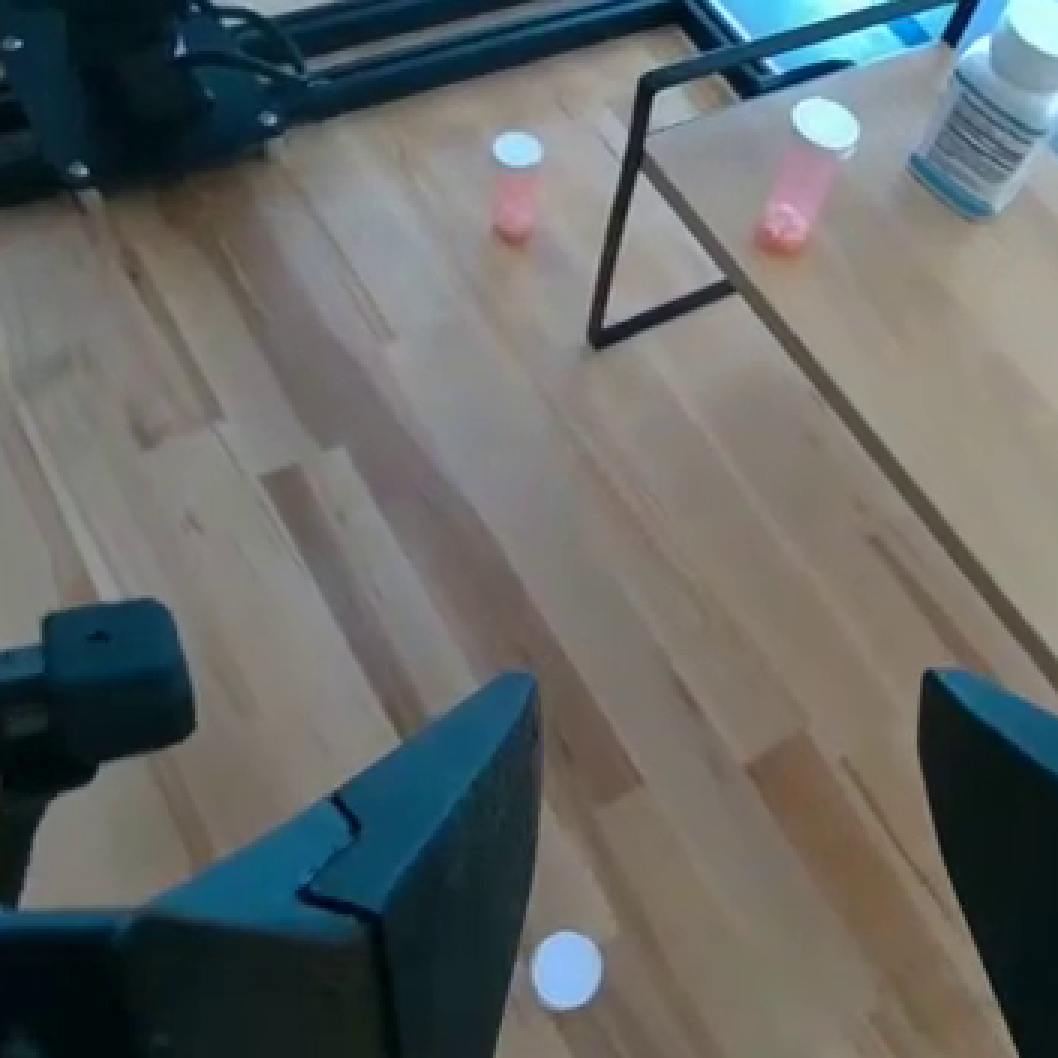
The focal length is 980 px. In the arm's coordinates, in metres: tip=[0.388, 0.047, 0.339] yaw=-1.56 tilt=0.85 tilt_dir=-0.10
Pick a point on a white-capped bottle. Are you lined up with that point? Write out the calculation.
White-capped bottle: pixel (1011, 94)
Where the gripper would land if it went straight down: (572, 962)
Gap right in the image ≈ 0.156 m
Gap up in the image ≈ 0.318 m
Image right, in the arm's axes = (cos(yaw), sin(yaw)) = (cos(-1.56), sin(-1.56)) = (0.011, -1.000)
Image up, in the arm's axes = (-sin(yaw), cos(yaw)) = (1.000, 0.011)
Move = gap right * image right + gap up * image up = 0.156 * (0.011, -1.000) + 0.318 * (1.000, 0.011) = (0.320, -0.153) m
Goal = tip + move = (0.388, 0.047) + (0.320, -0.153) = (0.708, -0.106) m
Length of the move = sqrt(0.320^2 + (-0.153)^2) = 0.355 m
Lined up (within 0.02 m)? 0.355 >= 0.02, so no
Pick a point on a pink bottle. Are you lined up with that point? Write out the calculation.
Pink bottle: pixel (825, 139)
Where the gripper would land if it went straight down: (572, 962)
Gap right in the image ≈ 0.079 m
Gap up in the image ≈ 0.297 m
Image right, in the arm's axes = (cos(yaw), sin(yaw)) = (cos(-1.56), sin(-1.56)) = (0.011, -1.000)
Image up, in the arm's axes = (-sin(yaw), cos(yaw)) = (1.000, 0.011)
Move = gap right * image right + gap up * image up = 0.079 * (0.011, -1.000) + 0.297 * (1.000, 0.011) = (0.298, -0.076) m
Goal = tip + move = (0.388, 0.047) + (0.298, -0.076) = (0.686, -0.029) m
Length of the move = sqrt(0.298^2 + (-0.076)^2) = 0.308 m
Lined up (within 0.02 m)? 0.308 >= 0.02, so no
